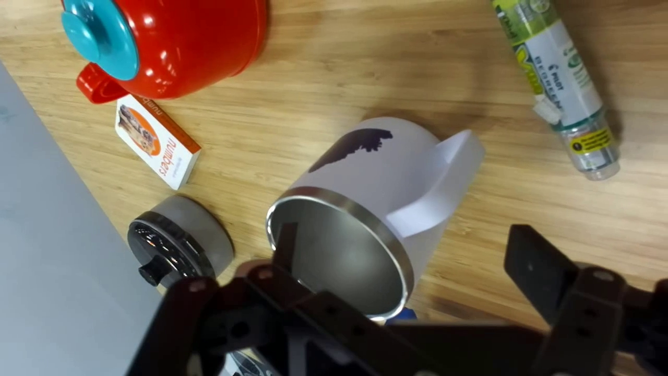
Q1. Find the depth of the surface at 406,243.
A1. 18.7 cm.

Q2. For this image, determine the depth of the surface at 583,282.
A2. 11.2 cm.

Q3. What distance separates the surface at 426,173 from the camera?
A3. 21.2 cm.

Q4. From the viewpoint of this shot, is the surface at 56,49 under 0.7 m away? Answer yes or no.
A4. Yes.

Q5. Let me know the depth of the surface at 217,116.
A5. 35.4 cm.

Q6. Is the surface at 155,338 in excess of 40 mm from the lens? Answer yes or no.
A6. Yes.

